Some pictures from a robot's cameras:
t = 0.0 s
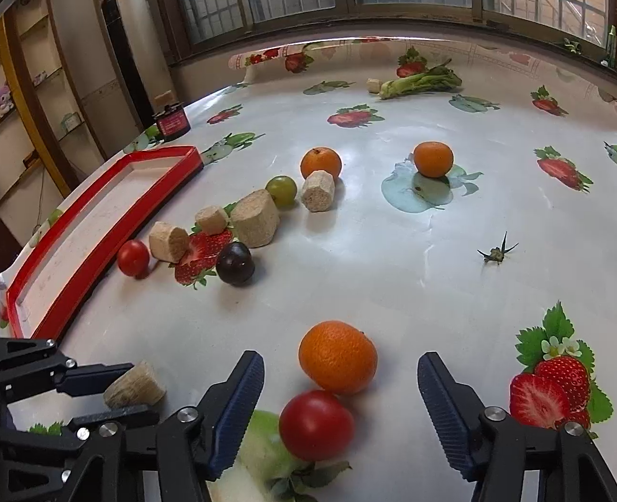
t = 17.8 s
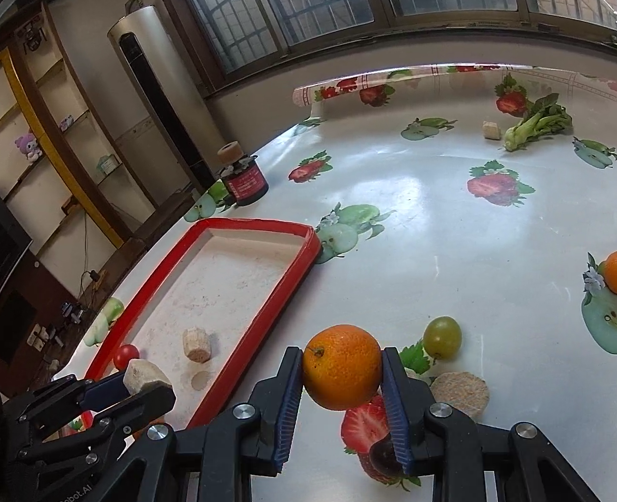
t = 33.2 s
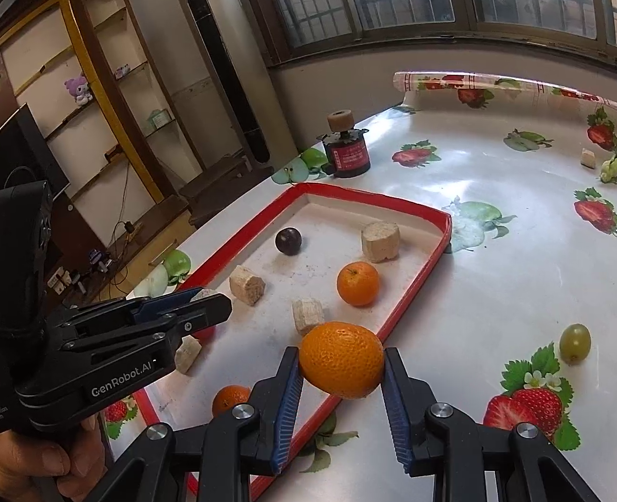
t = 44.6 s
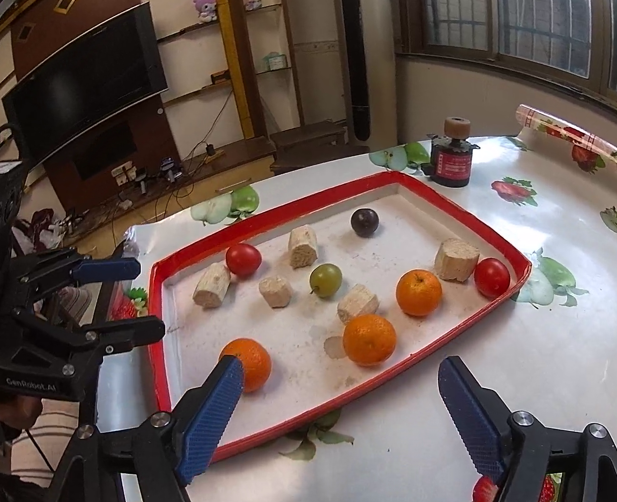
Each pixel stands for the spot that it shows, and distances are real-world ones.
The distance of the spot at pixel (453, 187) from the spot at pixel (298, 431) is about 34.4 cm.
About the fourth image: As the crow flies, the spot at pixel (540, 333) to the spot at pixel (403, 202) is 21.3 cm.
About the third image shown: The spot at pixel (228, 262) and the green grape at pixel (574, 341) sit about 33.6 cm from each other.
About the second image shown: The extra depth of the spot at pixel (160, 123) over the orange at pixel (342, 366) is 155.6 cm.
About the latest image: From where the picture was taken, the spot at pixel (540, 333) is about 17.2 cm away.
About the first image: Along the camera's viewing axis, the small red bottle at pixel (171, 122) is 45.9 cm out.
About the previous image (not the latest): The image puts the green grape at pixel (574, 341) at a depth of 12.7 cm.
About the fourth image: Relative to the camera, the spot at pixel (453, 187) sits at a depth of 35.4 cm.
